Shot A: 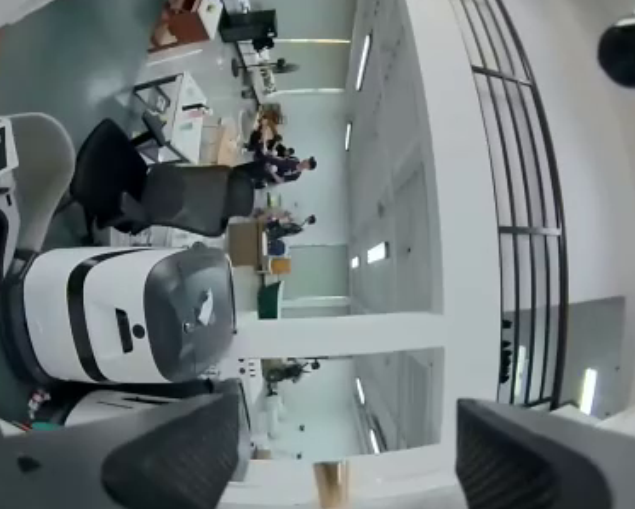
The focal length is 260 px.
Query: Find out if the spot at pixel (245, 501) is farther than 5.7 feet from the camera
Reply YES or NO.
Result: NO
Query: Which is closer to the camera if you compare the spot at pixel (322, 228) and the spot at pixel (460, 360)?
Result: The nearer one is the spot at pixel (460, 360).
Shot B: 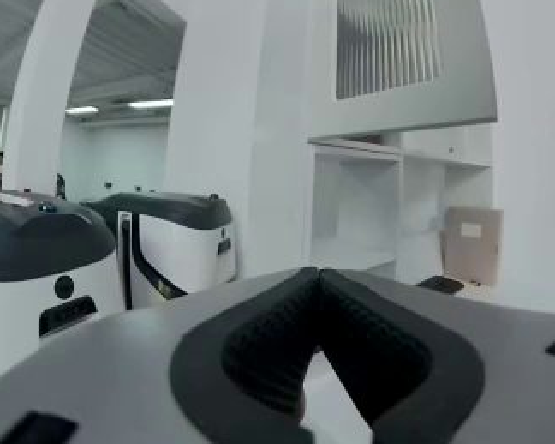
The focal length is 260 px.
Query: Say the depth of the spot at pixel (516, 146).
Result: Its depth is about 2.7 feet.
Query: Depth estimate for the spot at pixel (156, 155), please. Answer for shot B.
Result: 17.1 feet from the camera.
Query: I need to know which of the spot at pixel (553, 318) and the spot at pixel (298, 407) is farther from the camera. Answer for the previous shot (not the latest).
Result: The farther one is the spot at pixel (298, 407).
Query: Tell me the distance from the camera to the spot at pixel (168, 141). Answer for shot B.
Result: Maybe 5.6 feet.
